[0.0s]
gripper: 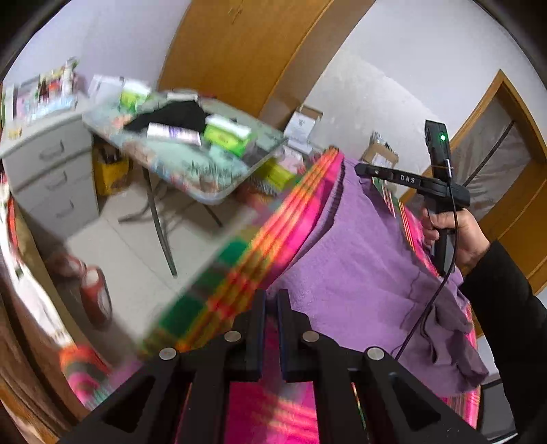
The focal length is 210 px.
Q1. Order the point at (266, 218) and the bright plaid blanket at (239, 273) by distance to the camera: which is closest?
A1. Comparing how far the point at (266, 218) and the bright plaid blanket at (239, 273) are from the camera, the nearer is the bright plaid blanket at (239, 273).

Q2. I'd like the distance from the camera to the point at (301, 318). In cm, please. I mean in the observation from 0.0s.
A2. The estimated depth of the point at (301, 318) from the camera is 9.4 cm.

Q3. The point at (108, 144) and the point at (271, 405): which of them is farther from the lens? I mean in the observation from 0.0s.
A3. Comparing the point at (108, 144) with the point at (271, 405), the object at greater depth is the point at (108, 144).

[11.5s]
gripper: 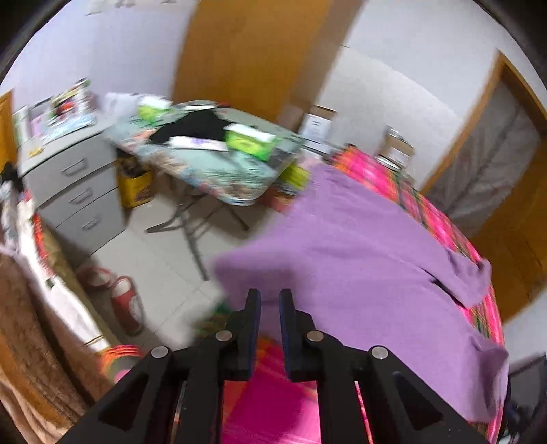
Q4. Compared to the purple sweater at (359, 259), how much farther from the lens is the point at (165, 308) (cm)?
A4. Relative to the purple sweater at (359, 259), the point at (165, 308) is further back by 52.5 cm.

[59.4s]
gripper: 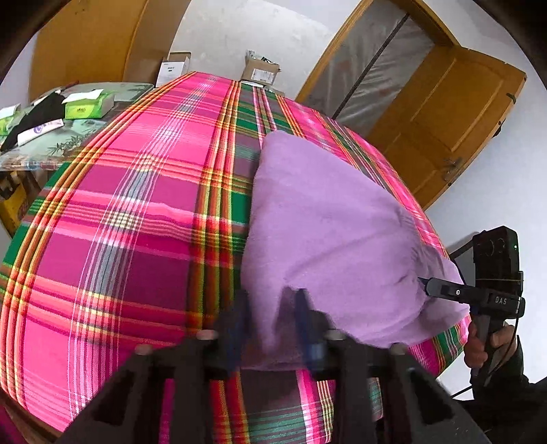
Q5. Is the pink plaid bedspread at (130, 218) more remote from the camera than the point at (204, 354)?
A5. yes

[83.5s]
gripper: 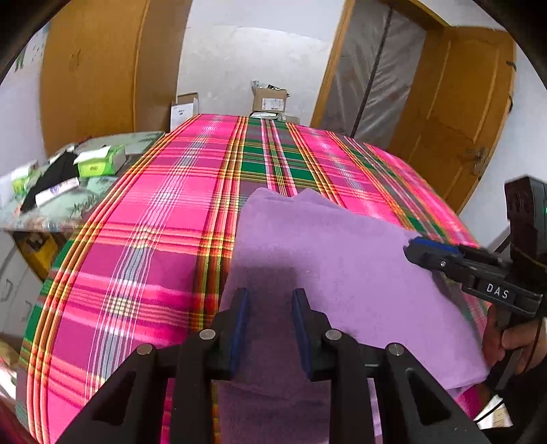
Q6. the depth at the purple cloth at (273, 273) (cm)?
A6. From the lens, the purple cloth at (273, 273) is about 14.0 cm away.

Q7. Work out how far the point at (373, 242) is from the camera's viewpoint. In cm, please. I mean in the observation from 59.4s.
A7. The camera depth at the point at (373, 242) is 19.1 cm.

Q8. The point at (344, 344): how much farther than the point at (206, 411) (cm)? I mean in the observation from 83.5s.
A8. How much farther the point at (344, 344) is than the point at (206, 411) from the camera: 2.7 cm.

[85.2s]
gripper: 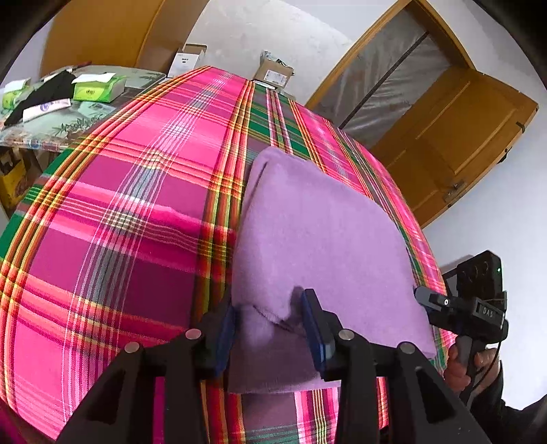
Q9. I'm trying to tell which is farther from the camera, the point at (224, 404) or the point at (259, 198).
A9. Between the point at (224, 404) and the point at (259, 198), the more distant from the lens is the point at (259, 198).

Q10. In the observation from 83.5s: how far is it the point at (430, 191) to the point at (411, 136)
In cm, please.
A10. Measured point to point, the point at (430, 191) and the point at (411, 136) are 119.6 cm apart.

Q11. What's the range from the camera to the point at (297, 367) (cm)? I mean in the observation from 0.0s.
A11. Looking through the camera, the point at (297, 367) is about 6.5 cm away.

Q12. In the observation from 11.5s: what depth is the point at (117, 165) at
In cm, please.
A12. In camera coordinates, the point at (117, 165) has a depth of 63.6 cm.

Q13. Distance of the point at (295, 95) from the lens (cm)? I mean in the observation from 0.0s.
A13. The photo places the point at (295, 95) at a depth of 101.0 cm.

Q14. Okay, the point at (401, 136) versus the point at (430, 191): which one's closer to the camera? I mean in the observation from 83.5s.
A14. In the comparison between the point at (401, 136) and the point at (430, 191), the closer to the camera is the point at (430, 191).

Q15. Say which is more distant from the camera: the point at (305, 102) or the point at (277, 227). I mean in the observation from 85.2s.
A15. Of the point at (305, 102) and the point at (277, 227), the one sitting further away is the point at (305, 102).

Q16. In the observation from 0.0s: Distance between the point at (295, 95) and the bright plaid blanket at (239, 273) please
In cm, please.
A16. Measured in 3D, the distance from the point at (295, 95) to the bright plaid blanket at (239, 273) is 121.3 cm.

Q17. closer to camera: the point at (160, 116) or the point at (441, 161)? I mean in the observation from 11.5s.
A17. Of the point at (160, 116) and the point at (441, 161), the lower depth value goes to the point at (160, 116).

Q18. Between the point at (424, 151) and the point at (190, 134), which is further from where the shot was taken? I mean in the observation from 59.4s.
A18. Comparing how far the point at (190, 134) and the point at (424, 151) are from the camera, the farther is the point at (424, 151).

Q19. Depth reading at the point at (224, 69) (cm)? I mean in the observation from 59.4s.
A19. The point at (224, 69) is at a depth of 99.2 cm.

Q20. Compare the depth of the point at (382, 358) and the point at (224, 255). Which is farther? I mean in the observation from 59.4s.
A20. Of the point at (382, 358) and the point at (224, 255), the camera is farther from the point at (224, 255).

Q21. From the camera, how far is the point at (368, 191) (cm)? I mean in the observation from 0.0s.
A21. The camera depth at the point at (368, 191) is 31.1 cm.

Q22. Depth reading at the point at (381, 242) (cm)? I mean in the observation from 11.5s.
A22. The range from the camera to the point at (381, 242) is 25.3 cm.

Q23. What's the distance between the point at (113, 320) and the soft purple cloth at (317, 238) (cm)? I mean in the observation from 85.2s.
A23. The segment joining the point at (113, 320) and the soft purple cloth at (317, 238) has a length of 14.6 cm.

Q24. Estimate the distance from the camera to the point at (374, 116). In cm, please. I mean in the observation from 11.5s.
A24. In camera coordinates, the point at (374, 116) has a depth of 109.0 cm.

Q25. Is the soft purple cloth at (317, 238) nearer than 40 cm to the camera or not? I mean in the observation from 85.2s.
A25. yes

